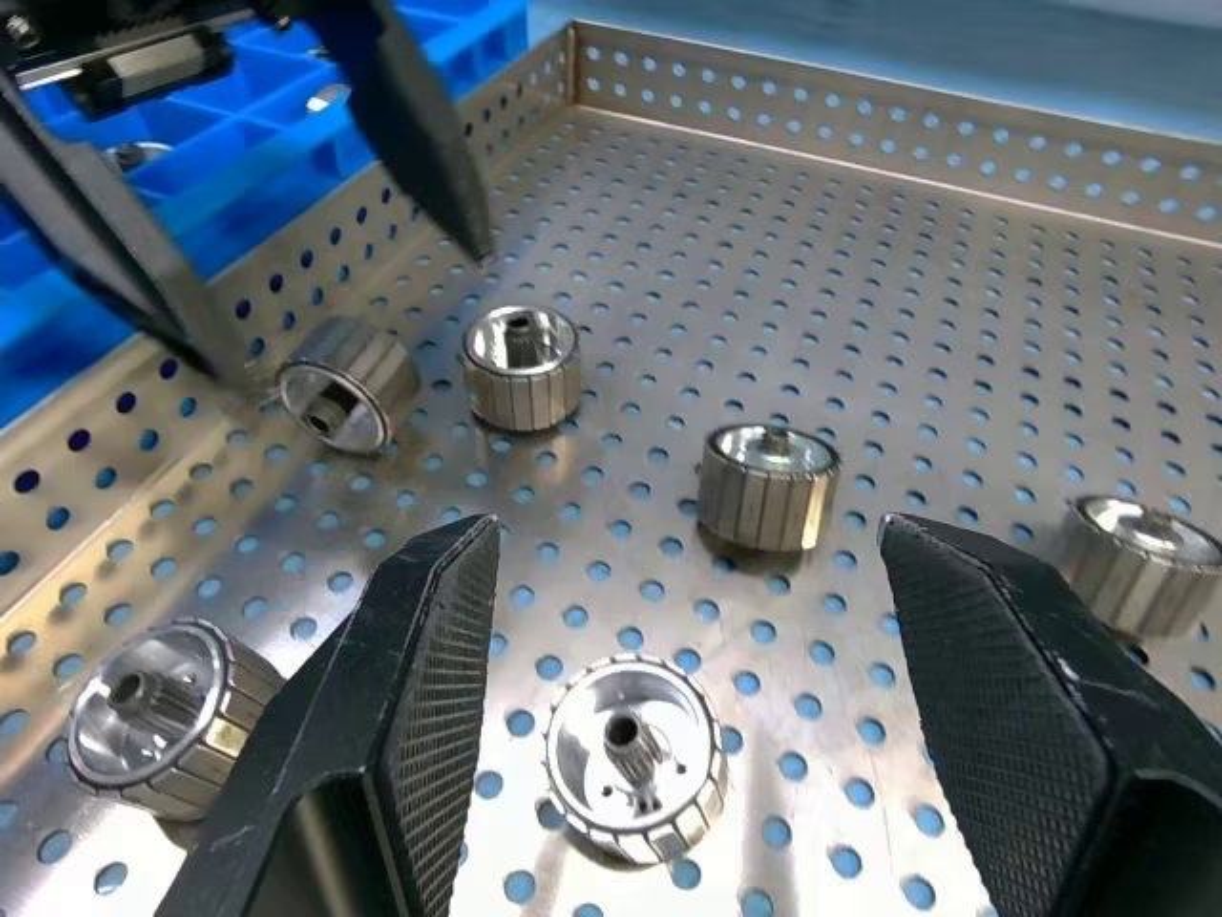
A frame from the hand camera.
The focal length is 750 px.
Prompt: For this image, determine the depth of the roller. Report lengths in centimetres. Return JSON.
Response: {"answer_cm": 14.6}

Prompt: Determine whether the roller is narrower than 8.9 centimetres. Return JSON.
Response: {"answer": true}

